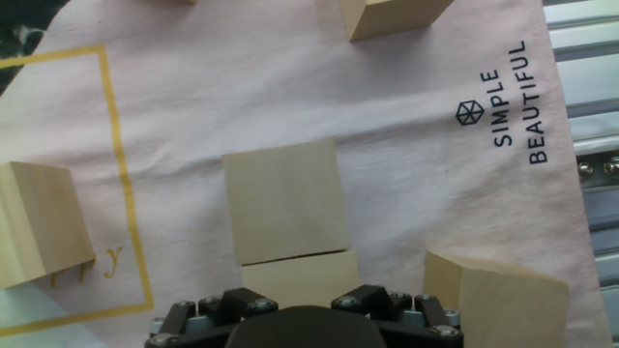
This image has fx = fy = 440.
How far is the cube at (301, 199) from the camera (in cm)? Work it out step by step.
Physical size ~ 5.8 cm
Endpoints: (230, 210), (341, 194)
Apparent size = sqrt((341 - 230)**2 + (210 - 194)**2) = 112 px
Distance = focal length * physical size / apparent size = 440 * 5.8 / 112 = 22.8 cm
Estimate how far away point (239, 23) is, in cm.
28.8
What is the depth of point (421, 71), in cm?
29.3
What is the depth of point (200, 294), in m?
0.278
